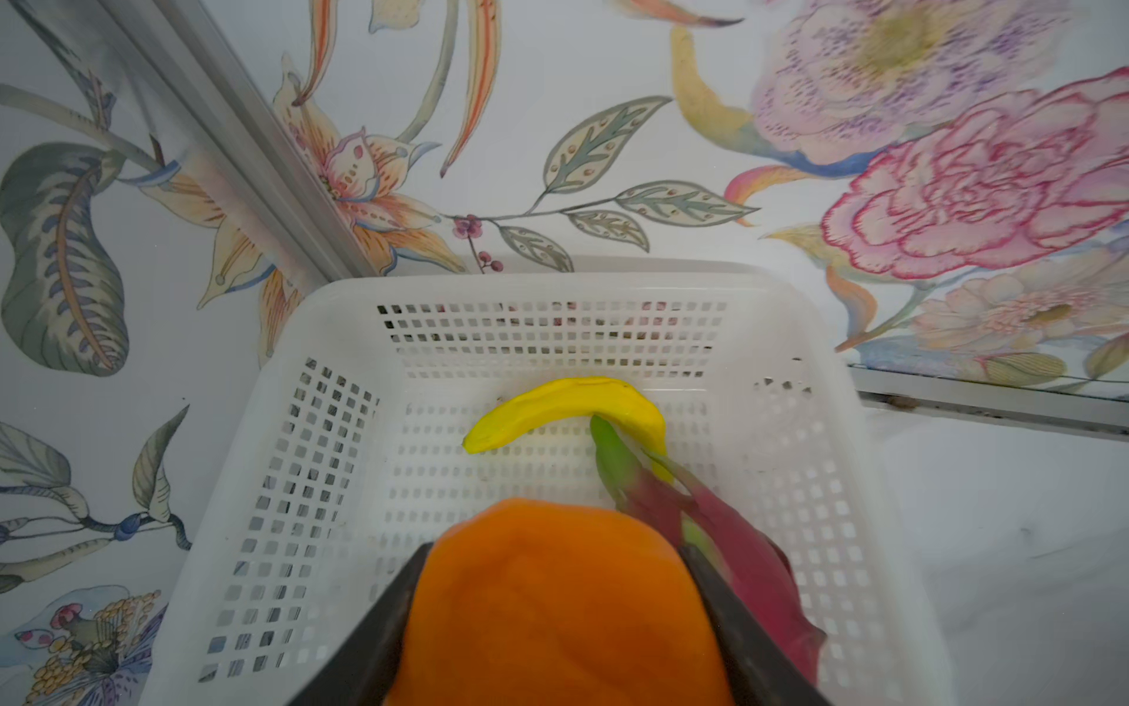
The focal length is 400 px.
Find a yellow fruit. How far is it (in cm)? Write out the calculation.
Location: (566, 398)
Edges: (486, 414), (661, 415)
Apparent size = sqrt((661 - 486)^2 + (415 - 414)^2) = 175 px
Real size ≈ 13.1 cm
Distance = focal length * real size / apparent size = 400 * 13.1 / 175 = 29.9 cm
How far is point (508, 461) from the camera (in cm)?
31.0
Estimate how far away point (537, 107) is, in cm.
22.6
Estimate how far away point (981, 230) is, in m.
0.244
